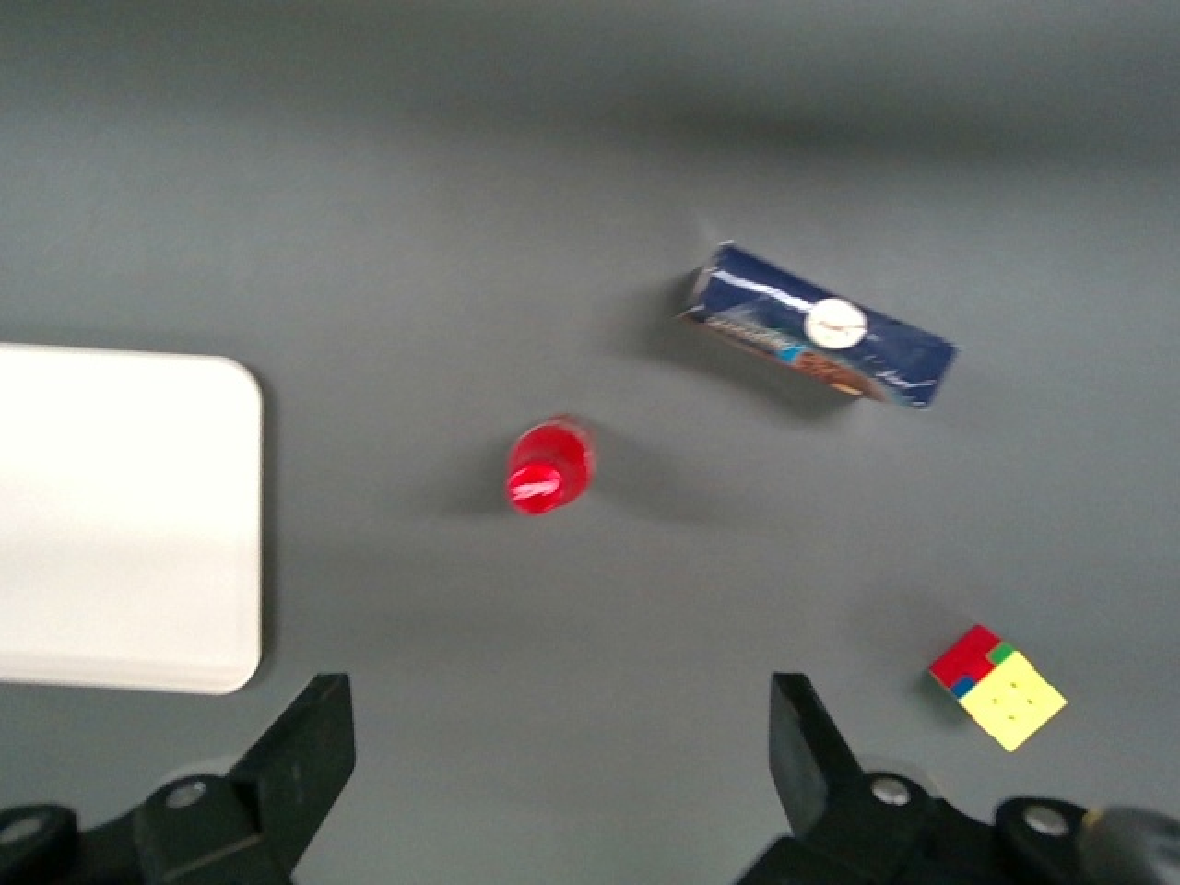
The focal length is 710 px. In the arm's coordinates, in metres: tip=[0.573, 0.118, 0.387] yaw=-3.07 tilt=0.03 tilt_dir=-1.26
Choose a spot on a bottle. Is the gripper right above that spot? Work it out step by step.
Bottle: pixel (550, 460)
Going straight down, the gripper lands at: (589, 481)
Error right in the picture ≈ -0.020 m
Error up in the picture ≈ 0.021 m
Picture right, in the arm's axes = (cos(yaw), sin(yaw)) = (cos(-3.07), sin(-3.07)) = (-0.997, -0.072)
Picture up, in the arm's axes = (-sin(yaw), cos(yaw)) = (0.072, -0.997)
Move = error right × picture right + error up × picture up = -0.020 × (-0.997, -0.072) + 0.021 × (0.072, -0.997) = (0.021, -0.019) m
New position = tip + move = (0.573, 0.118) + (0.021, -0.019) = (0.594, 0.099) m
Distance to move = √(0.021² + (-0.019)²) = 0.028 m
Lined up (within 0.02 m)? 0.028 ≥ 0.02, so no
